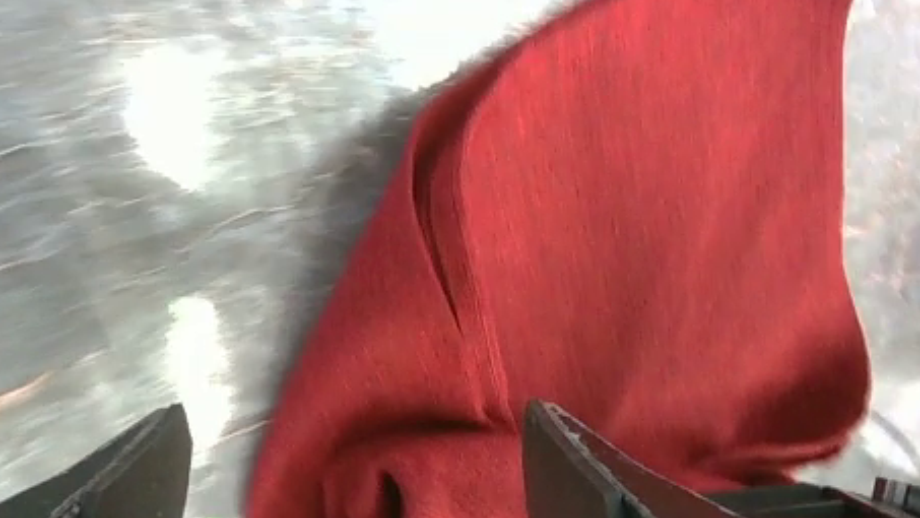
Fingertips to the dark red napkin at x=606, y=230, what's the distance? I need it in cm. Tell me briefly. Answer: The distance from the fingertips to the dark red napkin at x=606, y=230 is 11.7cm.
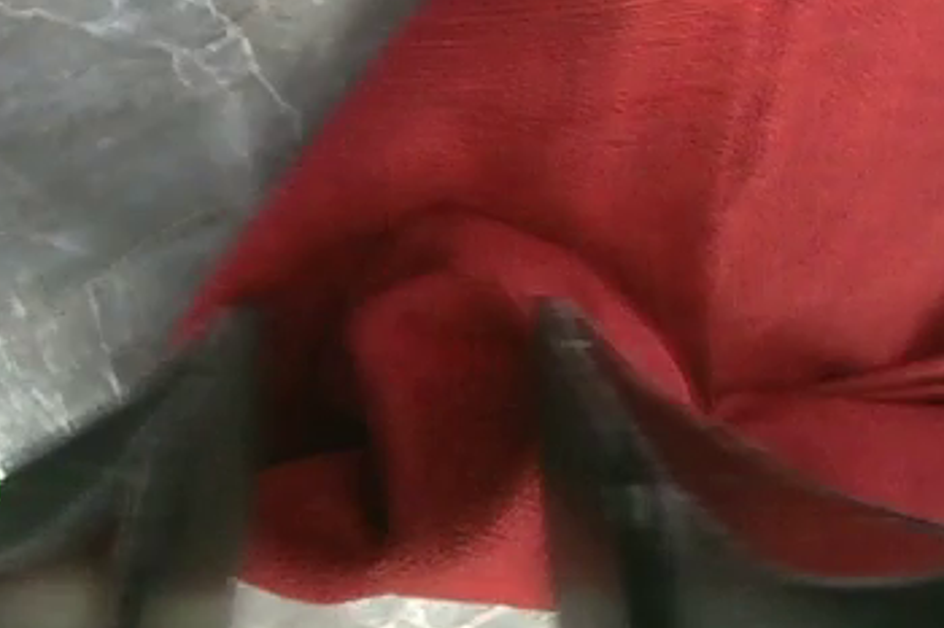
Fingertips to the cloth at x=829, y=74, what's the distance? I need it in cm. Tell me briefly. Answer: The distance from the fingertips to the cloth at x=829, y=74 is 8.1cm.
